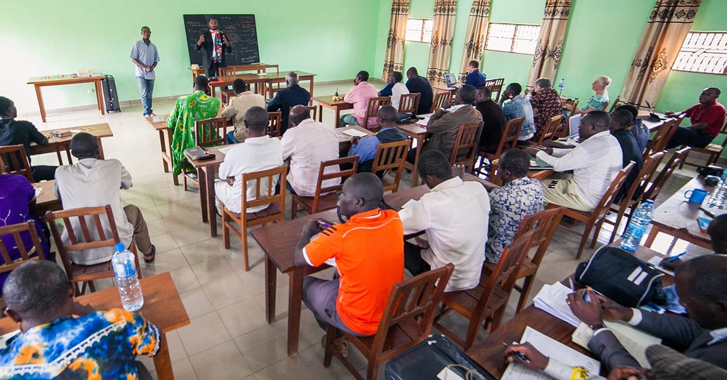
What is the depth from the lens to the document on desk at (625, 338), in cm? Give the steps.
Edges: (571, 336), (647, 360)
True size across the view ~ 31.5 cm
Size in pixels = sqrt((647 - 571)**2 + (360 - 336)**2) = 80 px
Focal length ~ 380 px
Depth = focal length * true size / size in pixels = 380 * 31.5 / 80 = 149.6 cm
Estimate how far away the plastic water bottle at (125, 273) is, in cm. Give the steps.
Edges: (120, 243), (134, 311)
True size across the view ~ 32.1 cm
Size in pixels = sqrt((134 - 120)**2 + (311 - 243)**2) = 69 px
Depth = focal length * true size / size in pixels = 380 * 32.1 / 69 = 176.8 cm
